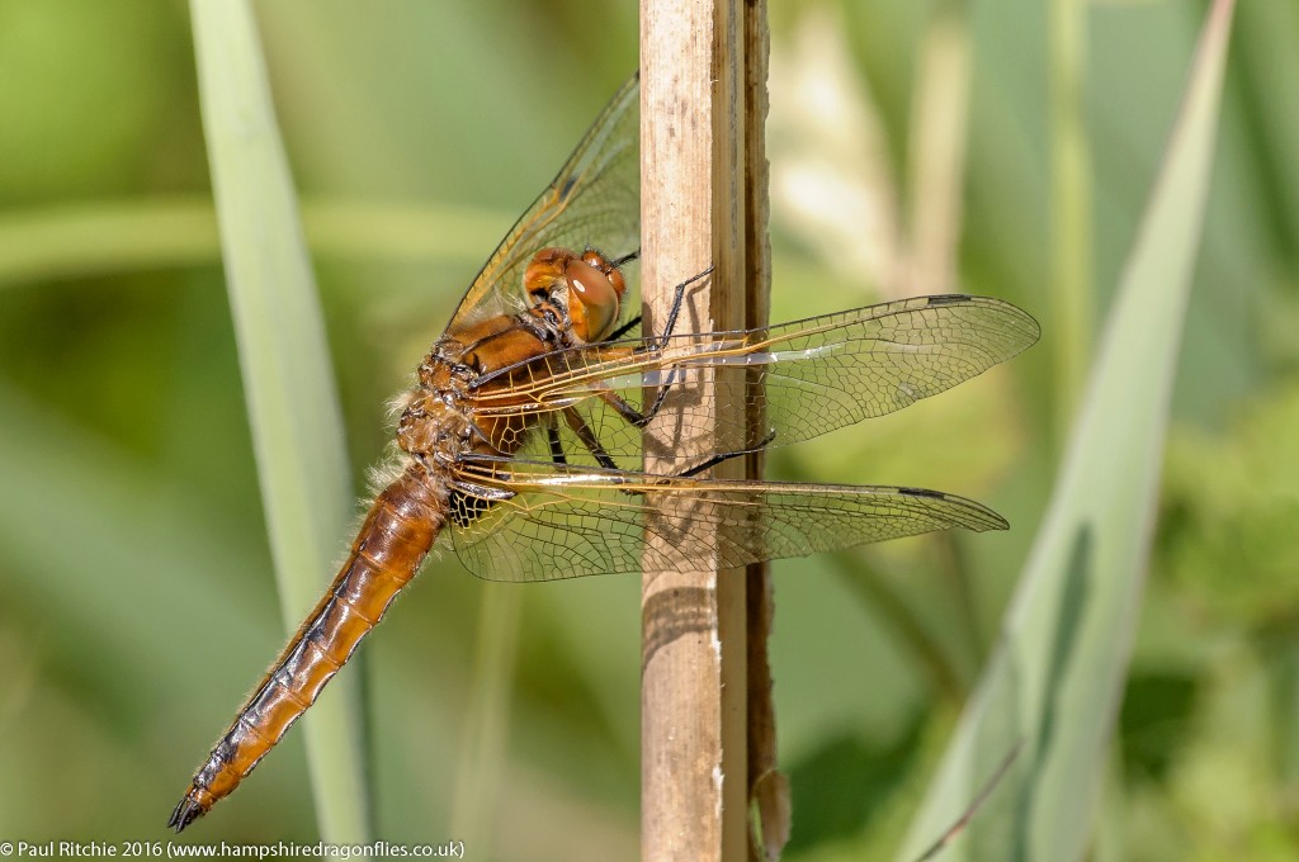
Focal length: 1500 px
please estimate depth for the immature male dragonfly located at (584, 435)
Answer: Roughly 9.7 centimeters.
